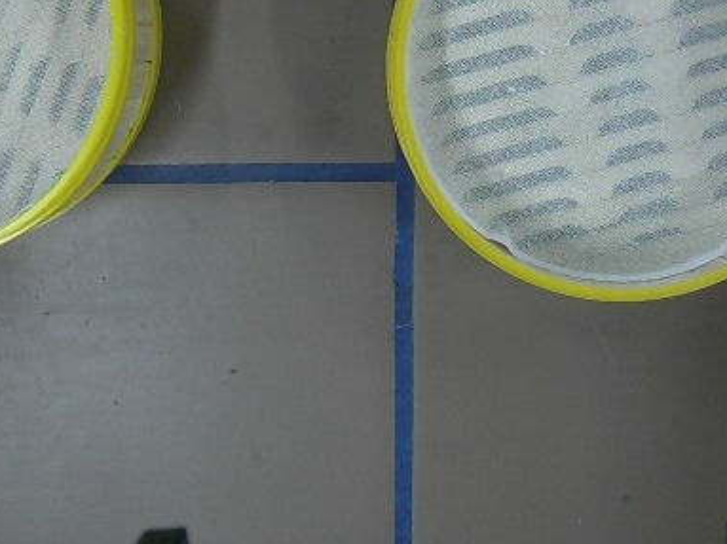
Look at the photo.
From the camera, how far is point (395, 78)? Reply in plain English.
Point (395, 78) has a depth from the camera of 39.8 centimeters.
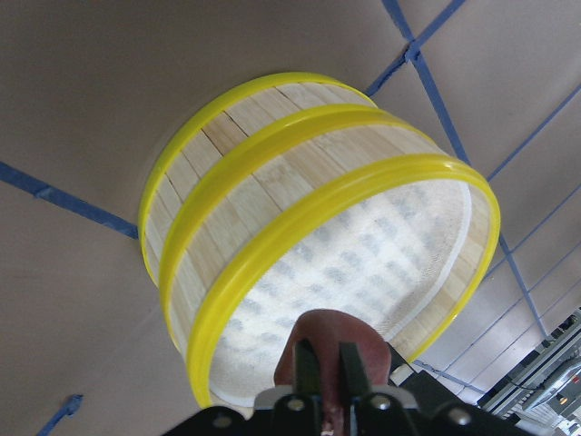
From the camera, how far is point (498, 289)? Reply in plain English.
Point (498, 289) has a depth from the camera of 74.4 centimeters.
